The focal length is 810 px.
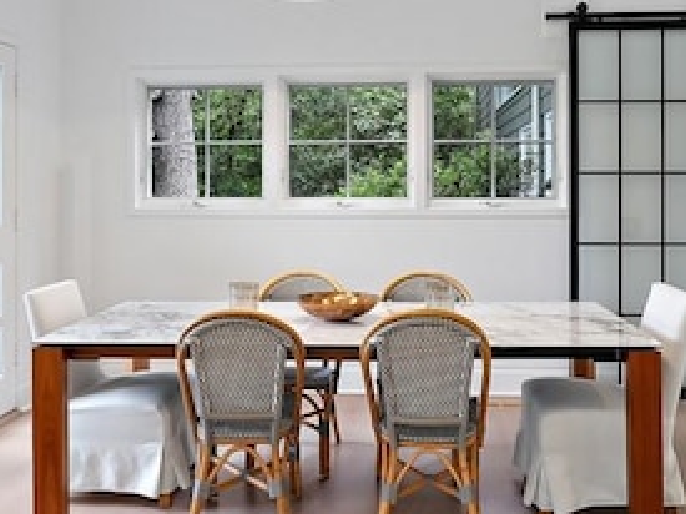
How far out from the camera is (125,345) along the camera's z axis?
2.99 m

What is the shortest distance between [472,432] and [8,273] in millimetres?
2888

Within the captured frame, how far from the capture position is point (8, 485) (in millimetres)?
3568

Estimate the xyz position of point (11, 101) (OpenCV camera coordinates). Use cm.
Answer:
(-183, -87, 446)

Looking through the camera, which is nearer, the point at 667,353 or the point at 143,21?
the point at 667,353

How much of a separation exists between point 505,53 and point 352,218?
136 centimetres

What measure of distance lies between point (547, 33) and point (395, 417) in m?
2.84

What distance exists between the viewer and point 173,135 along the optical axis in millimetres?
5203

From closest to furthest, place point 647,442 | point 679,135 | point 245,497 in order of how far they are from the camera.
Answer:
point 647,442 < point 245,497 < point 679,135

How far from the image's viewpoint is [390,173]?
506 cm

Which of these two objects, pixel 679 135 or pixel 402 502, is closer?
pixel 402 502

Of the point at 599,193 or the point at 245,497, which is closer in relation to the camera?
the point at 245,497

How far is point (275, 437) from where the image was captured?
2.87 metres

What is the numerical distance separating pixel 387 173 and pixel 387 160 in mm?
79

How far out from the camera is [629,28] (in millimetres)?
4628

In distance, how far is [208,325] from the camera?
9.09ft

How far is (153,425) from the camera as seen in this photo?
3.30 metres

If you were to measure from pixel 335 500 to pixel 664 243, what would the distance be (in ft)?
8.80

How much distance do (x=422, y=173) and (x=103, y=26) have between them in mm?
2197

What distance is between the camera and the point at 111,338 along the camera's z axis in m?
3.04

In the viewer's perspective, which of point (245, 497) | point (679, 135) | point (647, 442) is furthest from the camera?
point (679, 135)

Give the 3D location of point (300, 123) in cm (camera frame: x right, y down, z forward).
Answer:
(-27, -86, 510)

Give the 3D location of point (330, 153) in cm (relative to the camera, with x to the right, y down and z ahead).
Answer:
(-8, -67, 509)
